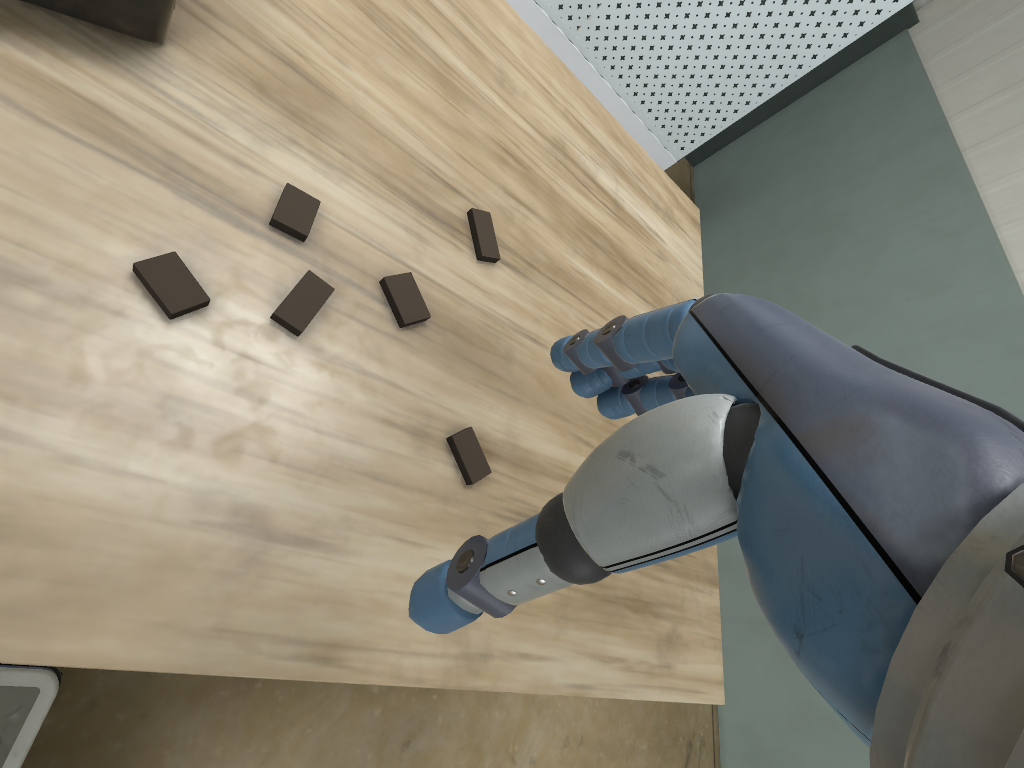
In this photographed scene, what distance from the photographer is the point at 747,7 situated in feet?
5.429

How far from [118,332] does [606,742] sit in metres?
1.738

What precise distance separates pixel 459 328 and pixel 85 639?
0.374m

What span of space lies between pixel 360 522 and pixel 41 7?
44.8 cm

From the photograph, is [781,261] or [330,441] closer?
[330,441]

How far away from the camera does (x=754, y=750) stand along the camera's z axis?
1734 mm

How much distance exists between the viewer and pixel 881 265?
6.802 ft

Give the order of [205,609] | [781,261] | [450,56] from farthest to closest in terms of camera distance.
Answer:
[781,261] > [450,56] > [205,609]

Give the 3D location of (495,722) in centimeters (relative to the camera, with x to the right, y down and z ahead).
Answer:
(-4.4, 90.8, 125.5)

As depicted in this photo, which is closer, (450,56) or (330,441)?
(330,441)

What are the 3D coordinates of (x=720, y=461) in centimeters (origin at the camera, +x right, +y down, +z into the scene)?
(3.3, 1.2, 7.3)

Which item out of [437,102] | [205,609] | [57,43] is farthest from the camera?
[437,102]

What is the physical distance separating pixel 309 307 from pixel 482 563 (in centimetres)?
35.4

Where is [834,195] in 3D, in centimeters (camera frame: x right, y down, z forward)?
(164.5, -96.2, 238.6)

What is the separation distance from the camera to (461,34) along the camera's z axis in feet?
2.175

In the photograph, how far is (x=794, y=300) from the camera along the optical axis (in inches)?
91.57

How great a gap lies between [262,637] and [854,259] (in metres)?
2.668

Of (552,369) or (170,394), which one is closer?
(170,394)

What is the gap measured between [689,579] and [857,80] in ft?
10.369

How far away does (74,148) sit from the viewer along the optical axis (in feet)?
1.088

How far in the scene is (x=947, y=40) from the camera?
7.421 ft

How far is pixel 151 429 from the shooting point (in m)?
0.317

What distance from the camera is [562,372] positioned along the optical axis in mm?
609
